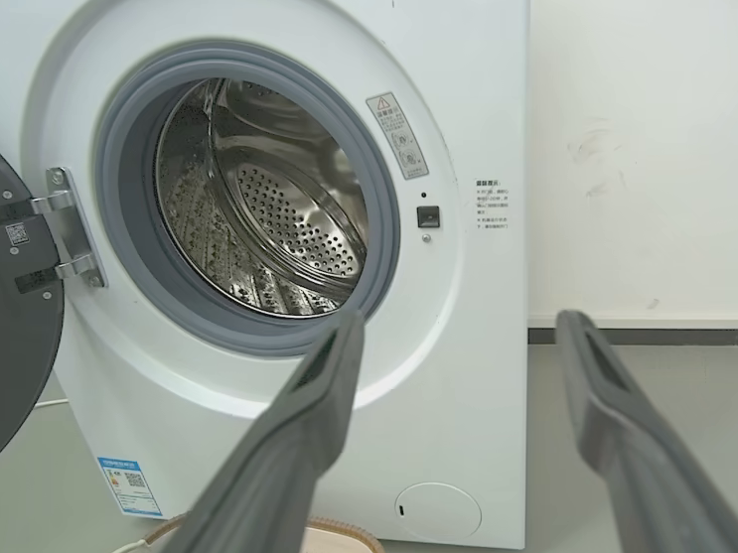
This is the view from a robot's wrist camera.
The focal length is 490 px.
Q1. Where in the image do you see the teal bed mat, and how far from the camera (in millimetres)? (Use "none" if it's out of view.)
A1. none

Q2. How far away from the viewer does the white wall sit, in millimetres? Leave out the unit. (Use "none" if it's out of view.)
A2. 859

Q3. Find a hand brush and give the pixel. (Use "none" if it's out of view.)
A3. none

